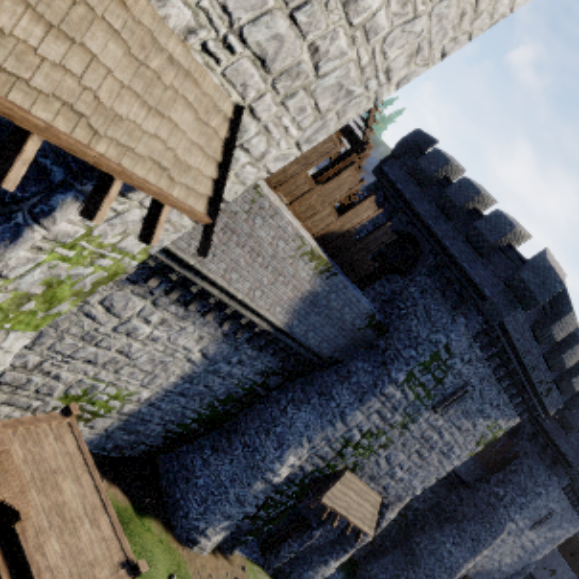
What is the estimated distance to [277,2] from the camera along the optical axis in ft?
20.4

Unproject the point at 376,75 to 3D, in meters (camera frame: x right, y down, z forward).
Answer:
(1.35, -3.31, 8.97)

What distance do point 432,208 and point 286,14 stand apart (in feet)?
70.4

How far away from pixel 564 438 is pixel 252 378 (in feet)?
79.4

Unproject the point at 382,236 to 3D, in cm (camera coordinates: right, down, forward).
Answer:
(314, -184, 2030)

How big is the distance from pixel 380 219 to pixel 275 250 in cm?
1307

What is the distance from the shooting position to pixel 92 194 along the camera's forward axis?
6.35m

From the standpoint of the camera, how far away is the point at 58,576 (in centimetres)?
1373

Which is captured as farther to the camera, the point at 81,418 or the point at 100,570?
the point at 81,418

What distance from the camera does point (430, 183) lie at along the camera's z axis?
90.6ft

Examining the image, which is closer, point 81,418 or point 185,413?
point 81,418

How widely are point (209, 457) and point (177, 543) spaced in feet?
9.76

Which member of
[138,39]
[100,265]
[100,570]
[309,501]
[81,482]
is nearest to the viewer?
[138,39]

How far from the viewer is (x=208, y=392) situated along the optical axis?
76.1 ft

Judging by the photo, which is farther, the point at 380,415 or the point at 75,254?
the point at 380,415

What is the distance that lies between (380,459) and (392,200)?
37.4ft

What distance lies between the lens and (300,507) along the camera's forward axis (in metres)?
29.1

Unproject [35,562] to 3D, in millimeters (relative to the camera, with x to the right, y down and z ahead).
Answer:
(-4573, 4808, 13293)

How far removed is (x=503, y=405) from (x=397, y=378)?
752 cm

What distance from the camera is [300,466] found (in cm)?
2610

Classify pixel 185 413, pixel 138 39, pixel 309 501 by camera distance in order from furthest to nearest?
1. pixel 309 501
2. pixel 185 413
3. pixel 138 39

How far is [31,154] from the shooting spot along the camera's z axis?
516 centimetres

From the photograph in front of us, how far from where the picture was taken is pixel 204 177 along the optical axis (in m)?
7.88
